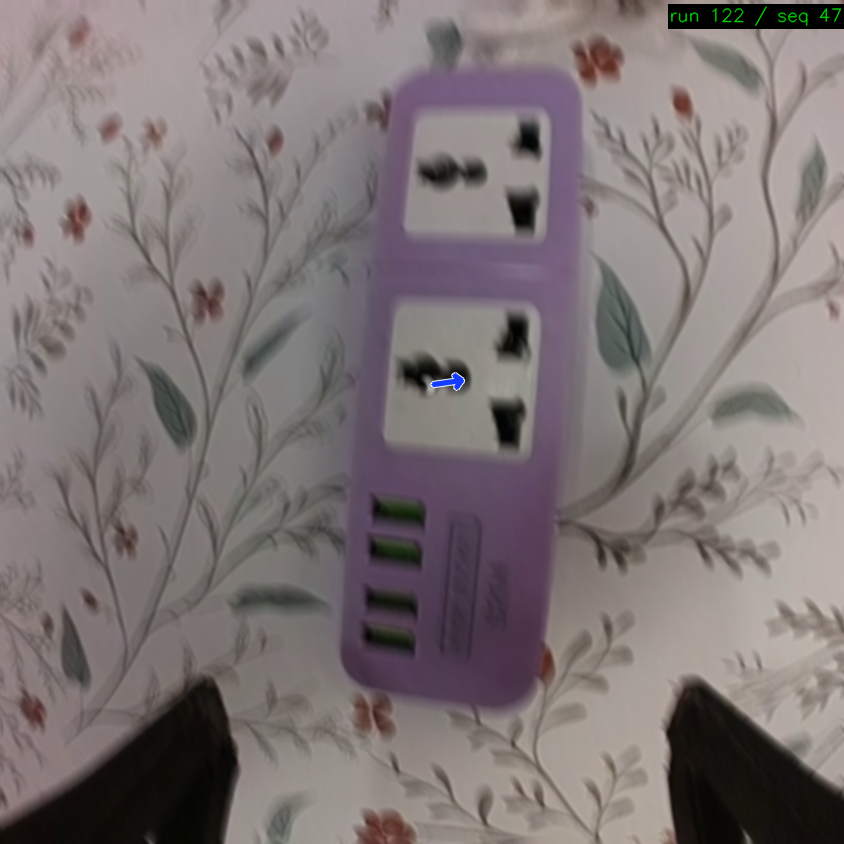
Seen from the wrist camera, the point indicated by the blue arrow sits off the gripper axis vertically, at 3.7 cm up.
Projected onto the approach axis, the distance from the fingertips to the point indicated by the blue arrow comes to 6.2 cm.
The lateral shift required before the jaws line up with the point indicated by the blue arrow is 0.3 cm right.
